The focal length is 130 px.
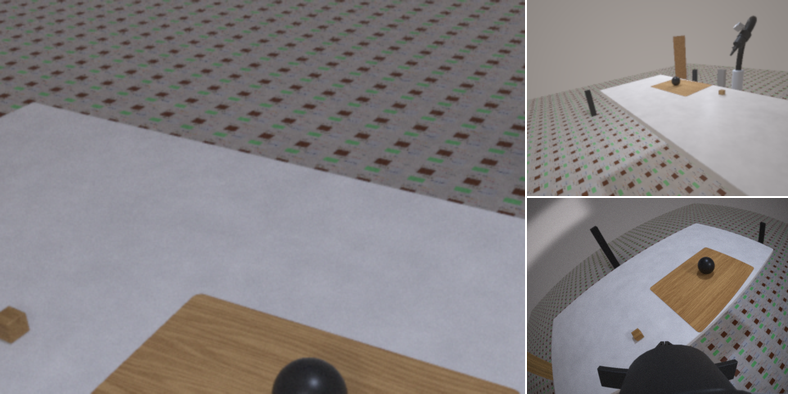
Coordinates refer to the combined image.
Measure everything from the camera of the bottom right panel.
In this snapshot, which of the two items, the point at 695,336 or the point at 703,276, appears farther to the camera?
the point at 703,276

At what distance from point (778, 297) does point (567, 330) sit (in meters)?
2.03

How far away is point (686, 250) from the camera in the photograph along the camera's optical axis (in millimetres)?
633

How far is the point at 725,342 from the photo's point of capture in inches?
39.71

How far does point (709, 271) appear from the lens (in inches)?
17.32

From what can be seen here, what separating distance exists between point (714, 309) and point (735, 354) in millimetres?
892

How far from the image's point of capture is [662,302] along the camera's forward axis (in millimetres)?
461

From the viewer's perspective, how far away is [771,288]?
1123 millimetres

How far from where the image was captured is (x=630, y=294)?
0.55 meters

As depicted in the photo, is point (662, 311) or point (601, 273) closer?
point (662, 311)

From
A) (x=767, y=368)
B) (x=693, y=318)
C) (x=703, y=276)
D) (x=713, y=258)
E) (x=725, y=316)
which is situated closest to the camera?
(x=693, y=318)

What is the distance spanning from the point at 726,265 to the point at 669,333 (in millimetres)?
370

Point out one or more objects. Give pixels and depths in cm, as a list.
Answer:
- ball [706,265]: 42.8 cm
- cube [637,334]: 37.5 cm

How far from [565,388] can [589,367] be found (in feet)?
0.62

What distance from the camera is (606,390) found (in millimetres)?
298

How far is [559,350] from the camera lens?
18.33 inches

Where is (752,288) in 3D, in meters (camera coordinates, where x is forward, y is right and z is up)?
(1.242, 1.183, 0.099)

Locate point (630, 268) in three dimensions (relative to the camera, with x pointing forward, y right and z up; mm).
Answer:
(686, -151, 153)
